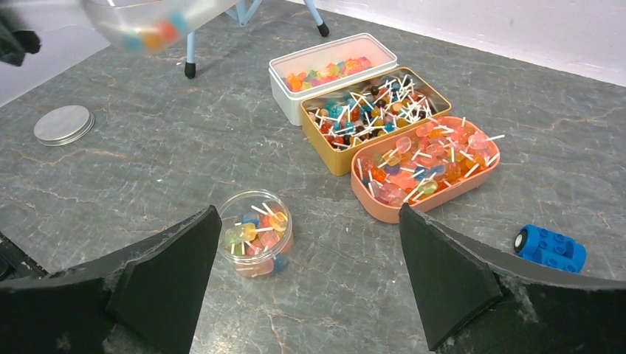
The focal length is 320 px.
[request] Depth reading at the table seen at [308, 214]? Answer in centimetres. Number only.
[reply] 40
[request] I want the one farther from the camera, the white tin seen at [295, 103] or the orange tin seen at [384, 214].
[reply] white tin
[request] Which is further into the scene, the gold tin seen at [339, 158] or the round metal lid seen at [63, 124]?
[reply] round metal lid
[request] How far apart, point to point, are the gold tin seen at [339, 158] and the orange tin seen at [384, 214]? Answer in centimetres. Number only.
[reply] 9
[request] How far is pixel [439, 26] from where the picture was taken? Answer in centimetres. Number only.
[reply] 65
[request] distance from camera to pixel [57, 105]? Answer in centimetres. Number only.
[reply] 55
